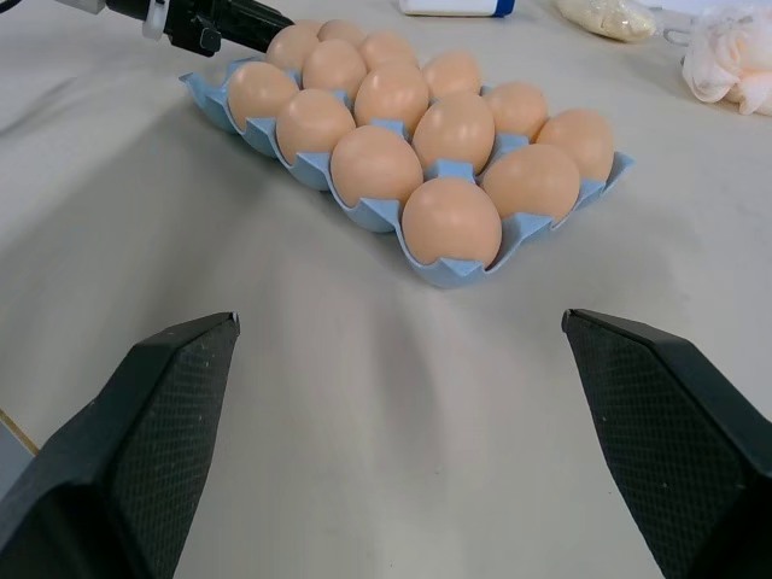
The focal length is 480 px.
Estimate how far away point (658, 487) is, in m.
0.070
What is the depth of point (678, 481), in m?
0.066
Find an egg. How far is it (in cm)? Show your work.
Location: (451, 222)
Edges: (402, 219), (500, 223)
Apparent size = sqrt((500 - 402)^2 + (223 - 219)^2) = 98 px
Real size: about 4.3 cm
Distance from the camera = focal length * real size / apparent size = 480 * 4.3 / 98 = 21.1 cm
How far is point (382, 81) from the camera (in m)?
0.269
